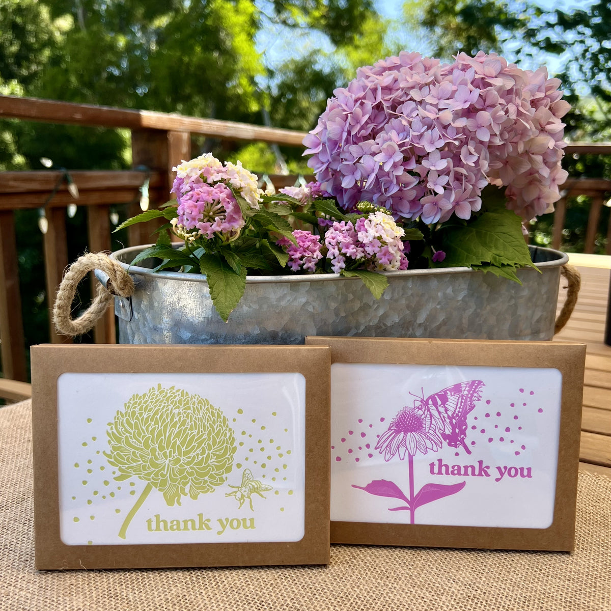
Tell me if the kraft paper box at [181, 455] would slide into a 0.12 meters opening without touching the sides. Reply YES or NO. NO
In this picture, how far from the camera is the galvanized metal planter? 0.489 meters
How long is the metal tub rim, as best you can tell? 0.258 meters
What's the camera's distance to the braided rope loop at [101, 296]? 0.522 meters
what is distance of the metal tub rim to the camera 0.473 meters
